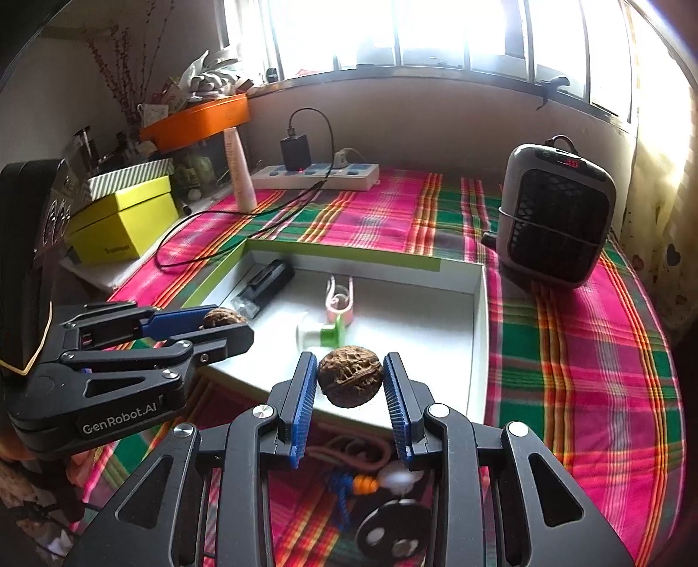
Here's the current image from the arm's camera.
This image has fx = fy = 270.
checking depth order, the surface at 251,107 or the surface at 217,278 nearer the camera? surface at 217,278
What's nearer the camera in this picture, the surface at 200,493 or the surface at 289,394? surface at 200,493
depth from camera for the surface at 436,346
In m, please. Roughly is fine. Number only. 0.19
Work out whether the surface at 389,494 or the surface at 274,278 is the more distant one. surface at 274,278
